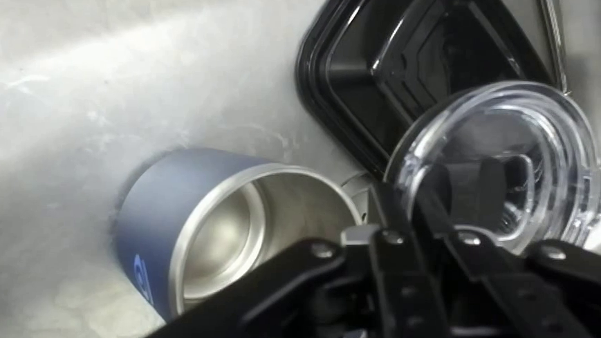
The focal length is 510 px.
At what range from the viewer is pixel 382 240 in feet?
0.417

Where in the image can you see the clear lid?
[535,106]

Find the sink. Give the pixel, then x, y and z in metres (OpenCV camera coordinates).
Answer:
(24, 77), at (-0.129, -0.043, 0.241)

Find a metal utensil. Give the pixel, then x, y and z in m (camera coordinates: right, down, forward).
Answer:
[550,16], at (0.210, -0.128, 0.417)

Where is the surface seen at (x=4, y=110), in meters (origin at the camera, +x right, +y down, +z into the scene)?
(-0.137, -0.027, 0.239)

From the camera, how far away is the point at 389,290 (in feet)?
0.324

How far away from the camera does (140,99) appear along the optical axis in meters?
0.268

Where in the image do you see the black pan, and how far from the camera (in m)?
(445,30), 0.306 m

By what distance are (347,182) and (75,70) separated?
0.589 feet

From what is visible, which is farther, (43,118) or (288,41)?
(288,41)

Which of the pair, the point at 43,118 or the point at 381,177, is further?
the point at 381,177

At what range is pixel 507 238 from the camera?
196 millimetres

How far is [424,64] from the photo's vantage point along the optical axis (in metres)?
0.301

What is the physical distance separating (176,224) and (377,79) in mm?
145

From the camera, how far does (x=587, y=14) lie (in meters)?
0.422

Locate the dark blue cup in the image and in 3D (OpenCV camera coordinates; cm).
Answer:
[155, 202], at (-6.5, 1.5, 23.1)

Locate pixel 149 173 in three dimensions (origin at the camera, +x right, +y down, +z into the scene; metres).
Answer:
(-0.078, 0.002, 0.266)

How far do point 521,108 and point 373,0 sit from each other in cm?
16.2

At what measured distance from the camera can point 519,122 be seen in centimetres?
18.6

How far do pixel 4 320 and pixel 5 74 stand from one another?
0.385ft

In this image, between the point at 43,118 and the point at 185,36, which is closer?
the point at 43,118

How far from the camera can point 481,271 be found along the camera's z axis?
109 mm
